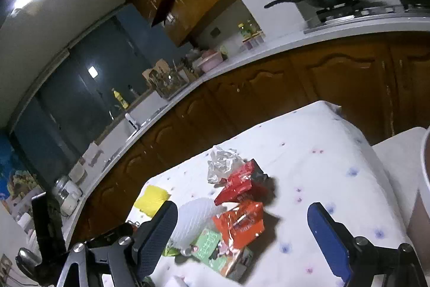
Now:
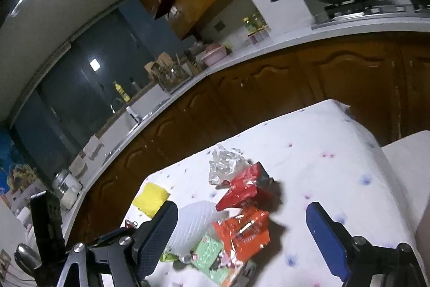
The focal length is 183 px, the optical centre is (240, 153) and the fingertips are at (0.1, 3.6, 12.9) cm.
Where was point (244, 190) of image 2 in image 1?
[240, 185]
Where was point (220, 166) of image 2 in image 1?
[217, 164]
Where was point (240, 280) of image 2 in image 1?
[237, 267]
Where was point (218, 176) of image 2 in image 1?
[217, 175]
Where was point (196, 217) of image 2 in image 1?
[196, 212]
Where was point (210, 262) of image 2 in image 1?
[209, 253]
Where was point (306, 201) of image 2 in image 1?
[298, 194]
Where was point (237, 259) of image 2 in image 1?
[234, 247]
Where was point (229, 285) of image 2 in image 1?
[228, 272]
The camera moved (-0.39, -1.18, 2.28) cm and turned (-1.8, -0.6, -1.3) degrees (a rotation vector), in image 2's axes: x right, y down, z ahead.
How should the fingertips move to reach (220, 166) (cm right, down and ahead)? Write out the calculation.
Match in image 1: (217, 164)
Lens distortion: small
With the camera's turn undone = (217, 164) rotated by (1.8, 0.6, 1.3) degrees = (219, 158)
Shift in y = 158 − 166 = -8 px, too small to triangulate
Depth ≈ 31.6 cm
Right of the camera = (x − centre x) × depth / focal length = (220 − 240) × 31.6 / 183 = -3.5 cm
Down from the camera = (y − centre y) × depth / focal length = (166 − 153) × 31.6 / 183 = 2.2 cm
Offset = (right, down, depth) − fingertips = (-3.5, 2.2, 31.6) − (0.1, 3.6, 12.9) = (-3.6, -1.4, 18.7) cm
Is that point where the fingertips would close? no
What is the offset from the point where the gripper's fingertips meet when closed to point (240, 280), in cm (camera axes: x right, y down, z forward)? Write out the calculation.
Match in image 1: (237, 267)
Lens distortion: too large to triangulate
Depth ≈ 17.3 cm
Right of the camera ≈ 0.0 cm
Down from the camera ≈ 14.5 cm
Offset = (right, down, depth) − fingertips = (0.0, 14.5, 17.3) − (0.1, 3.6, 12.9) = (-0.1, 10.9, 4.4) cm
Is that point where the fingertips would close? no
